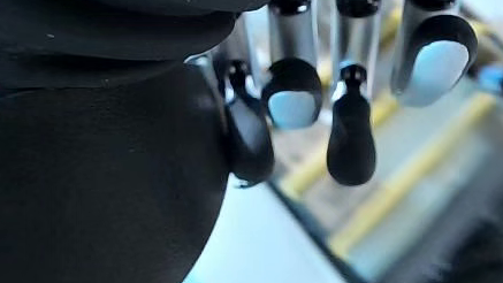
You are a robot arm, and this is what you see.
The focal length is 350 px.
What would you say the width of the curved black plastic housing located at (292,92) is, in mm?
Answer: About 20 millimeters.
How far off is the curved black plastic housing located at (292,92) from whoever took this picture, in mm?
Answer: Estimated at 113 millimeters.
